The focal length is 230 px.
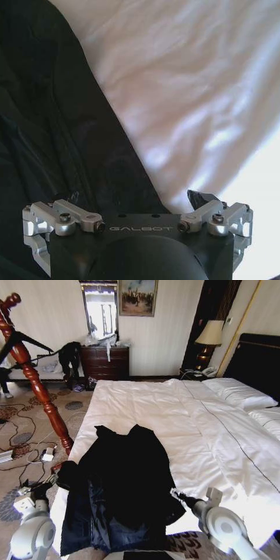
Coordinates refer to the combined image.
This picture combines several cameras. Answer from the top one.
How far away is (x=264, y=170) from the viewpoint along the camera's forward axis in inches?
9.24

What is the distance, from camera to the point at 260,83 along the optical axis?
0.26m

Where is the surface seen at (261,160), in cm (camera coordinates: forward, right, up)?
(23.6, 12.1, -2.1)

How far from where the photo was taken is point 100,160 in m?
0.26

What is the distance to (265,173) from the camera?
234mm

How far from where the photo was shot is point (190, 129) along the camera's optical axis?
0.861 ft

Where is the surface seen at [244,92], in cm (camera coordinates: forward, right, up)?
(25.8, 11.3, 5.2)

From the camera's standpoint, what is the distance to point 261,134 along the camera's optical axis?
24.2 cm

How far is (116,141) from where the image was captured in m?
0.27

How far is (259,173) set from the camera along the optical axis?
0.23 meters

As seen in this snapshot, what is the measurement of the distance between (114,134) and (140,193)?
0.254 feet

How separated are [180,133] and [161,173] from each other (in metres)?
0.05

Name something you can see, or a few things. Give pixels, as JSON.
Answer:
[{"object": "clothes", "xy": [8, 117]}]

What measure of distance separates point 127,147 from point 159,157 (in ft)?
0.13
